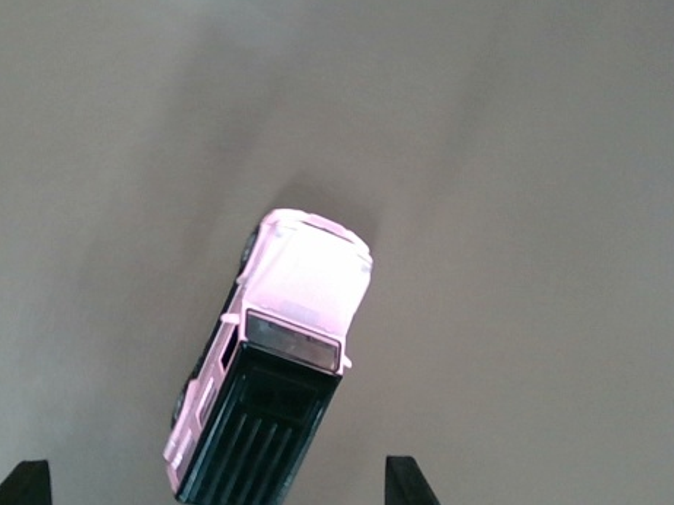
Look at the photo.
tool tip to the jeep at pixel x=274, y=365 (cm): 6.2
